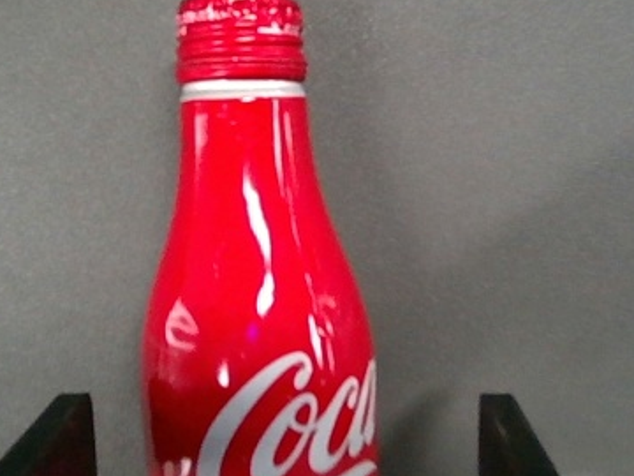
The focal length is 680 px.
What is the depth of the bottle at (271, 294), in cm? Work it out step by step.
Real span ≈ 4.4 cm
Edges: (150, 297), (357, 292)
Span in pixels = sqrt((357 - 150)^2 + (297 - 292)^2) = 207 px
Depth = focal length * real span / span in pixels = 680 * 4.4 / 207 = 14.5 cm
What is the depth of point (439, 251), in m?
0.179
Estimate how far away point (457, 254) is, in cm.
18.0
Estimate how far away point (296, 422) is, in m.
0.128
